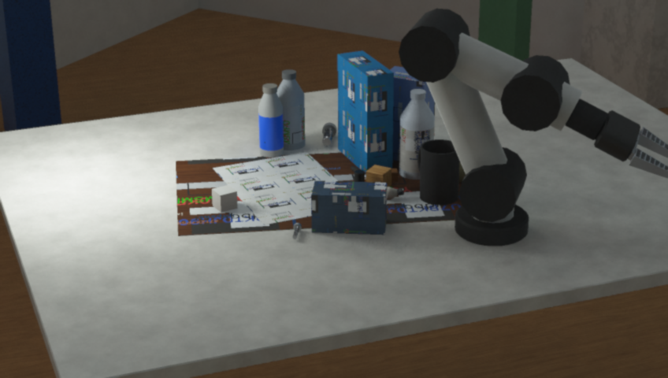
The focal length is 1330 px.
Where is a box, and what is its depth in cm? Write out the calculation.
Location: (365, 110)
Endpoints: (365, 53), (365, 173)
Size in the image = 173 − 53 = 120 px
Physical size ≈ 24.9 cm
Distance from the camera = focal length × physical size ÷ size in the image = 1330 × 24.9 ÷ 120 = 276.0 cm
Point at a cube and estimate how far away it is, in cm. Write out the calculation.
Location: (379, 175)
Endpoints: (366, 172), (391, 178)
Size in the image = √((391 − 366)² + (178 − 172)²) = 26 px
Physical size ≈ 5.1 cm
Distance from the camera = focal length × physical size ÷ size in the image = 1330 × 5.1 ÷ 26 = 260.9 cm
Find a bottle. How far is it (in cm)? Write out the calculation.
Location: (414, 133)
Endpoints: (416, 179), (418, 89)
Size in the image = √((418 − 416)² + (179 − 89)²) = 90 px
Physical size ≈ 18.4 cm
Distance from the camera = focal length × physical size ÷ size in the image = 1330 × 18.4 ÷ 90 = 271.9 cm
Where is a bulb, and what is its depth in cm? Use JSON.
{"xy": [394, 193], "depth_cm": 258.6}
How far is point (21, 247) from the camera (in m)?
2.417
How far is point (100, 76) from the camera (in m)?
5.571
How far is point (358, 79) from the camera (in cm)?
266.3
